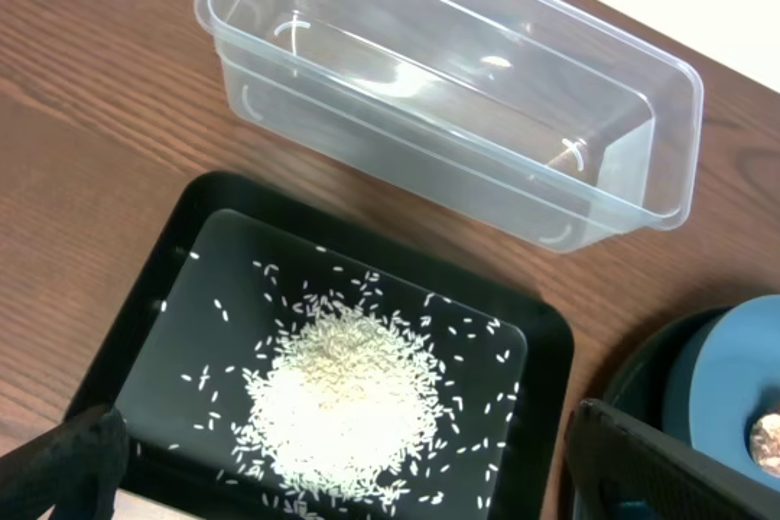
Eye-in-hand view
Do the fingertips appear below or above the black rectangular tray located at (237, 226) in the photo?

below

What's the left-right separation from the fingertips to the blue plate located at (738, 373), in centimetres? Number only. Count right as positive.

+30.3

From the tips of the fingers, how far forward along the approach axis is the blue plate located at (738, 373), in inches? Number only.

8.5

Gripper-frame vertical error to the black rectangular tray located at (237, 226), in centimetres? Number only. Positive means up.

-5.0

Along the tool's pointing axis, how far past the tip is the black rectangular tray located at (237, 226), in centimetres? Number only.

23.2

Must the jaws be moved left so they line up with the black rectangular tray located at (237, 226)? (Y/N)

Y

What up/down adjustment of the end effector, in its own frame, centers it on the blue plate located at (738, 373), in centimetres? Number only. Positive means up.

-16.6

